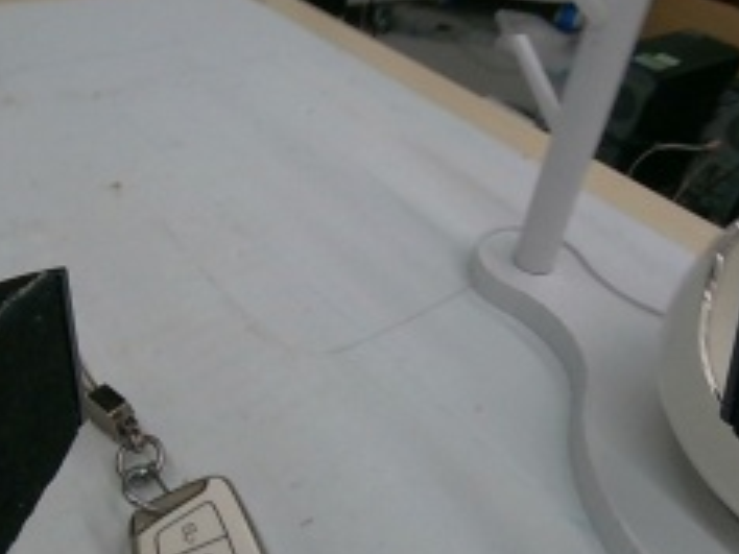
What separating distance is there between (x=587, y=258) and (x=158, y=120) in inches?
10.87

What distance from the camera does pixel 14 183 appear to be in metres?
0.357

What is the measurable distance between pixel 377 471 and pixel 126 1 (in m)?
0.520

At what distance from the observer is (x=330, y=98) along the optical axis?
49.1 centimetres

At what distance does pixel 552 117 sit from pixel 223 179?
0.186 m

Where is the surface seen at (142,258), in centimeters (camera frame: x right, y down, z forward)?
(-11.0, -0.9, 32.4)

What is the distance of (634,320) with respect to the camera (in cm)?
32.0

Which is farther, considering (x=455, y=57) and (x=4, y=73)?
(x=455, y=57)

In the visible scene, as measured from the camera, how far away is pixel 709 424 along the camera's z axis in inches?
8.53

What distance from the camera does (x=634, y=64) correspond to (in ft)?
4.978

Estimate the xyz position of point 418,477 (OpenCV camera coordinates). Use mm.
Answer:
(17, 74, 253)

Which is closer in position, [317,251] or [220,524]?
[220,524]

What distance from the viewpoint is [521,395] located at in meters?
0.293

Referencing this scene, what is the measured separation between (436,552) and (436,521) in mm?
12

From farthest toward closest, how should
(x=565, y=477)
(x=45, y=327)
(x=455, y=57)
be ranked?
(x=455, y=57) → (x=565, y=477) → (x=45, y=327)

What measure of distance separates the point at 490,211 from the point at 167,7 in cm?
37.7

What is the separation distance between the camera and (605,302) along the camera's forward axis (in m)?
0.329

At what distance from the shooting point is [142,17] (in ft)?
1.872

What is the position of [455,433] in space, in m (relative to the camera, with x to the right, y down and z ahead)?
(0.033, 0.062, 0.272)

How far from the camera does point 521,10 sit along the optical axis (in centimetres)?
287.9

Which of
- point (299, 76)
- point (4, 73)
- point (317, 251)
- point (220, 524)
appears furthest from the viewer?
point (299, 76)

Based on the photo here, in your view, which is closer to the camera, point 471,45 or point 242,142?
point 242,142

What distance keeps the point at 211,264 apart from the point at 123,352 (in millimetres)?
69
